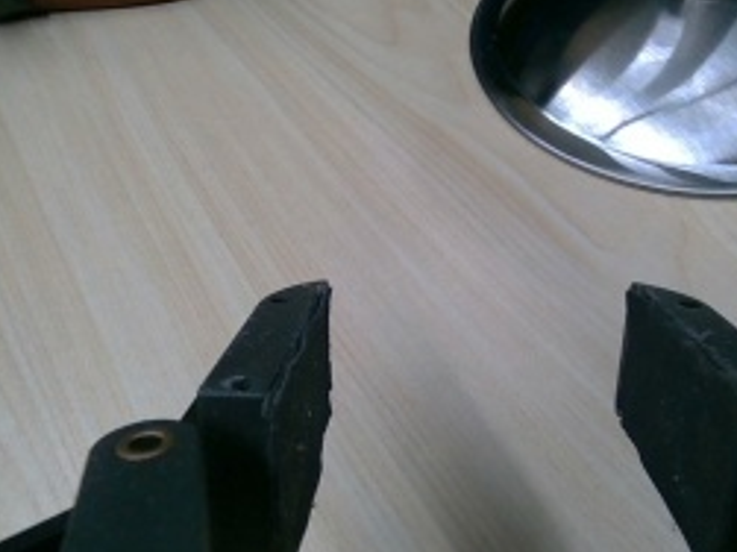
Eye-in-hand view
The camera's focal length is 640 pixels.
What is the Euclidean distance between the surface at (527,391) and the surface at (562,286)?
A: 1.6 cm
B: 3.2 cm
Answer: B
What's the range from the camera to the surface at (562,286)?
A: 26.7 cm
B: 6.1 cm
C: 16.4 cm
D: 10.0 cm
Answer: C
What's the camera depth reading for the surface at (409,330)?
A: 16.3 cm
B: 10.0 cm
C: 6.1 cm
D: 3.7 cm
Answer: A
i need the depth for the surface at (527,391)
A: 25.2 cm
B: 14.9 cm
C: 8.8 cm
Answer: B
From the surface at (54,248), how far is the surface at (409,330)?
A: 6.1 cm
B: 11.2 cm
Answer: B
what's the real distance the surface at (474,115) to the surface at (685,42)
A: 14.9 cm
B: 7.2 cm
Answer: B
Checking: how far is the surface at (142,433) from my camera right now?
A: 11.3 cm
B: 4.1 cm
C: 6.8 cm
Answer: C
How far away does the surface at (685,42) sit from the point where this was shot?
A: 9.6 cm
B: 19.9 cm
C: 84.9 cm
D: 41.1 cm
Answer: B
